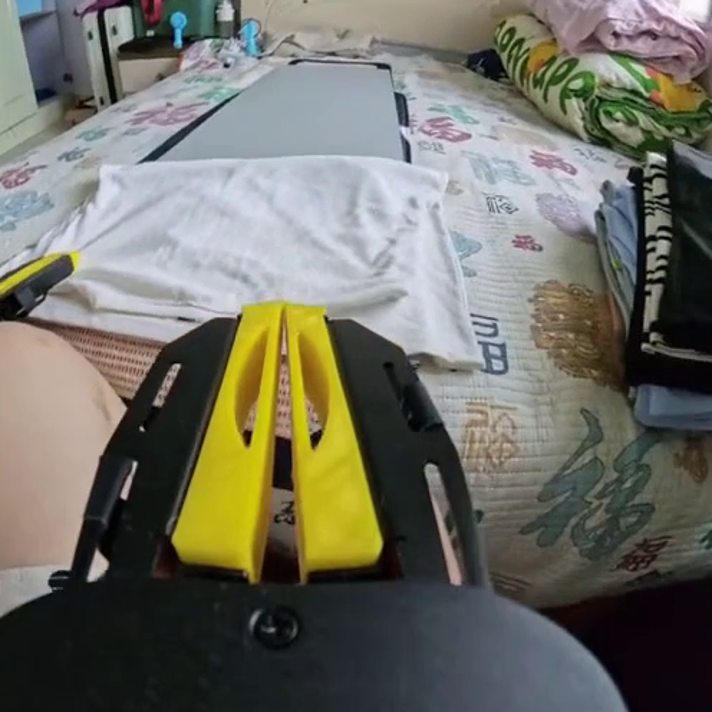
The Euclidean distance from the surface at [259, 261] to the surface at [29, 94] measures 339 centimeters.
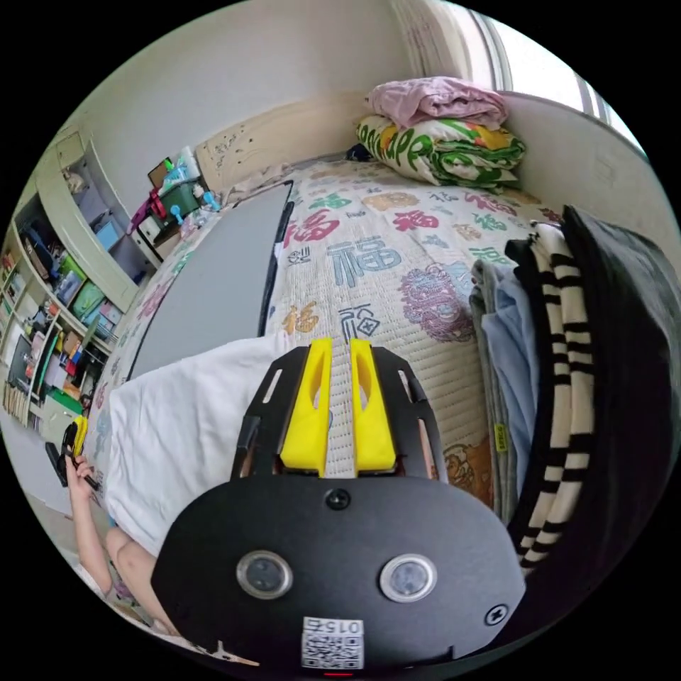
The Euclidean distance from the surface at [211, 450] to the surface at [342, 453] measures 20 centimeters.
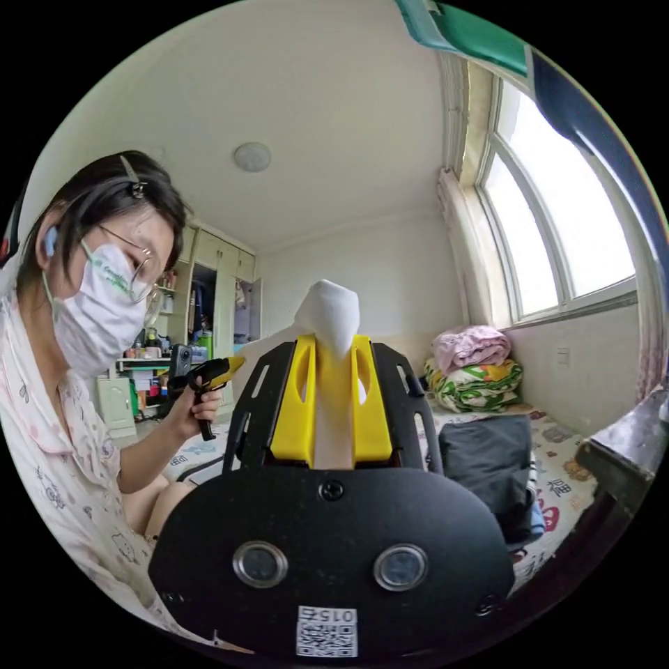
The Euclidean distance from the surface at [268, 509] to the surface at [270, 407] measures 4 centimeters.
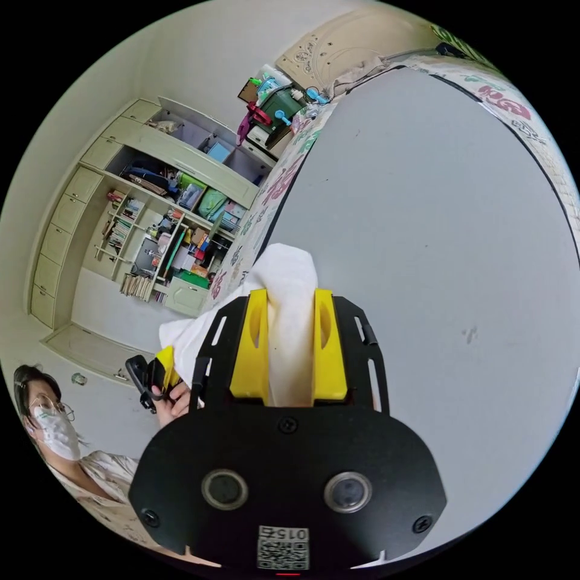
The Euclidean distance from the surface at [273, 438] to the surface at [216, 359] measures 4 centimeters.
